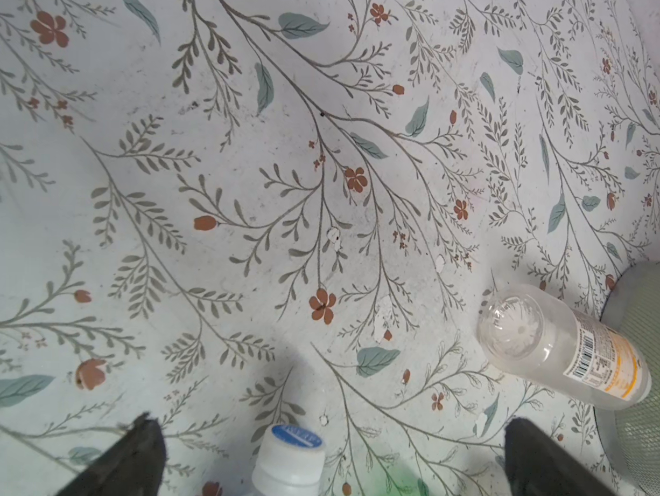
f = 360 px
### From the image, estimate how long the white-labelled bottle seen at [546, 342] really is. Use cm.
13.5

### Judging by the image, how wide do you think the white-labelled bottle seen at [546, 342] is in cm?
5.1

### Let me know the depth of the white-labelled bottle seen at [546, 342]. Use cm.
22.2

